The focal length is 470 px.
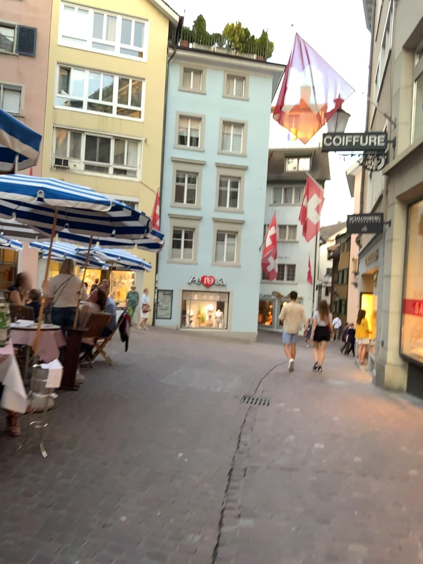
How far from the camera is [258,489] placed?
134 inches

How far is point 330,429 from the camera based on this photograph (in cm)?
496

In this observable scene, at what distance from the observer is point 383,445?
14.8 ft

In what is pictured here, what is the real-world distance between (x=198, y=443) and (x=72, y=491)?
4.95ft

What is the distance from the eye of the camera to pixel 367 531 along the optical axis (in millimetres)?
2846

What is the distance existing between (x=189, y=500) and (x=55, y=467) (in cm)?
103

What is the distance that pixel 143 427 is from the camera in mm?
4594

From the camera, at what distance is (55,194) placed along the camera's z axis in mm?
4164

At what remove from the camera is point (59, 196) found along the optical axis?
4215 mm

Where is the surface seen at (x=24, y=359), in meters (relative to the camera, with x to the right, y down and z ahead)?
(-1.39, 0.62, 3.50)

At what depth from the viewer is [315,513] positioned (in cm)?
306

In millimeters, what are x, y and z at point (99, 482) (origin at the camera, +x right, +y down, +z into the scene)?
(-763, 1414, 3225)

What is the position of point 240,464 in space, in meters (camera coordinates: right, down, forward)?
(0.24, 1.56, 3.88)

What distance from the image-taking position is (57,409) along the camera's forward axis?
4.87 metres
